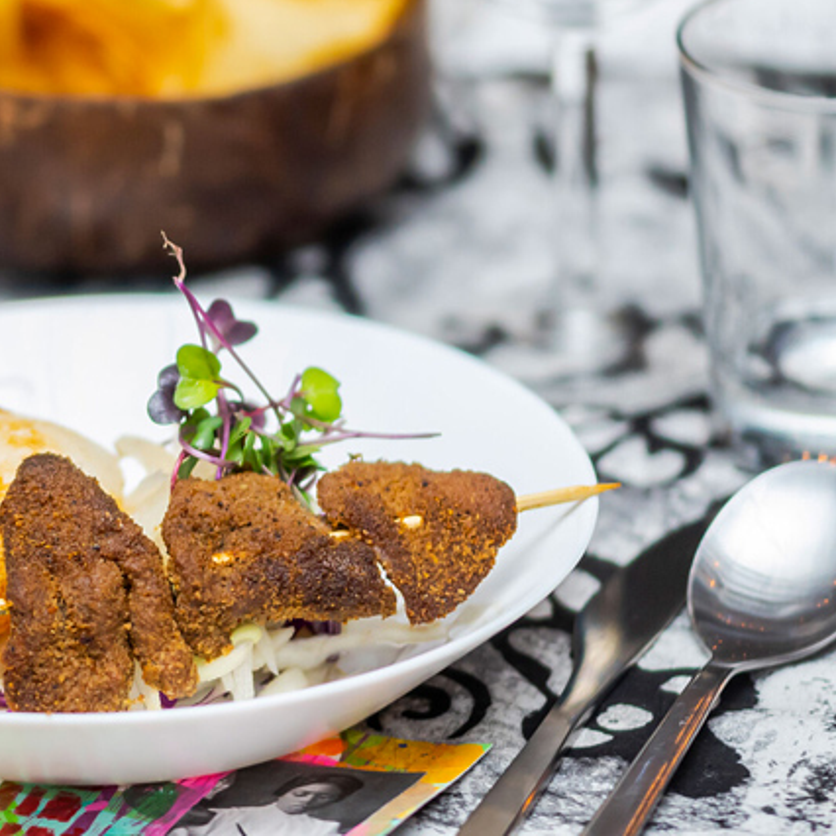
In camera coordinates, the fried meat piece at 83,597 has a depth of 0.41 meters.
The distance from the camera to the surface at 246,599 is 0.41 meters.
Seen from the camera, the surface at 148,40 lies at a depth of 0.60 meters.
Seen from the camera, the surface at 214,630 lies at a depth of 0.41 meters.
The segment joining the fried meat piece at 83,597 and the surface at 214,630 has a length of 0.03 meters.
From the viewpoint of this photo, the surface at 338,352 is 0.51 meters away.
